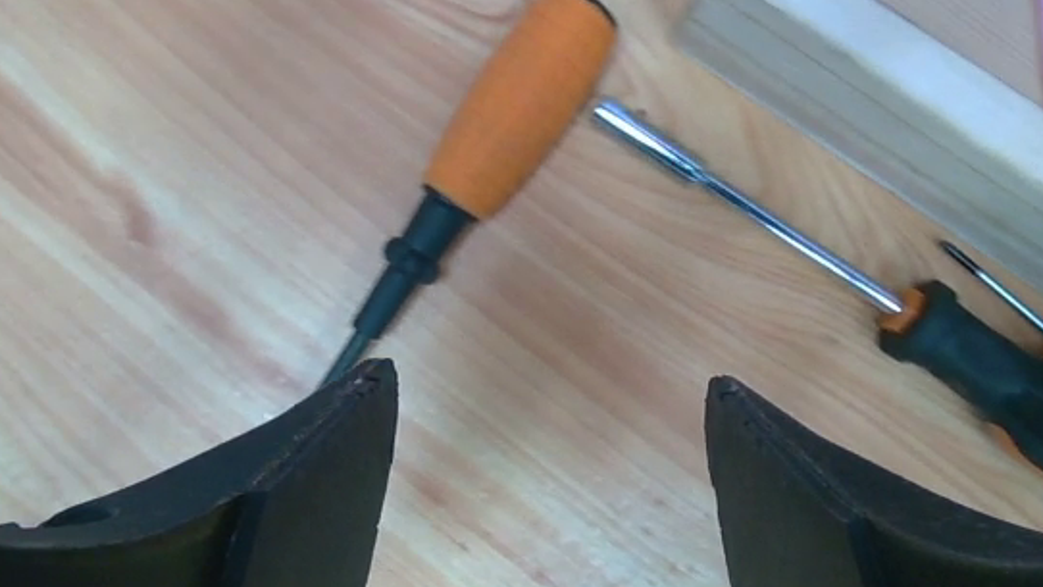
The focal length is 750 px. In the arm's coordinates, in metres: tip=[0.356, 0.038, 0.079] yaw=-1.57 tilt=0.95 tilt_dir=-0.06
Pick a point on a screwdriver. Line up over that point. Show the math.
Screwdriver: pixel (534, 85)
Spot straight below the gripper: (531, 377)
Gap right in the image ≈ -0.003 m
Gap up in the image ≈ 0.075 m
Image right, in the arm's axes = (cos(yaw), sin(yaw)) = (cos(-1.57), sin(-1.57)) = (0.001, -1.000)
Image up, in the arm's axes = (-sin(yaw), cos(yaw)) = (1.000, 0.001)
Move = gap right · image right + gap up · image up = -0.003 · (0.001, -1.000) + 0.075 · (1.000, 0.001) = (0.075, 0.003) m
Goal = tip + move = (0.356, 0.038) + (0.075, 0.003) = (0.431, 0.041) m
Distance to move = √(0.075² + 0.003²) = 0.075 m
Lined up before moving (within 0.02 m)? 0.075 ≥ 0.02, so no
